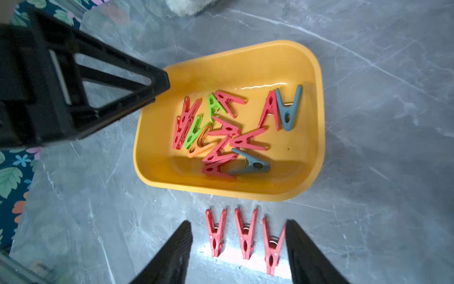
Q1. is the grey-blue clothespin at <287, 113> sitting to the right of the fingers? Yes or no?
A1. yes

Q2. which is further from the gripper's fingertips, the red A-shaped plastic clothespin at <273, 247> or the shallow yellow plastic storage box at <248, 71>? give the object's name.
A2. the shallow yellow plastic storage box

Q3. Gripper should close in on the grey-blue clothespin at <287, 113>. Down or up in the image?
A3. up

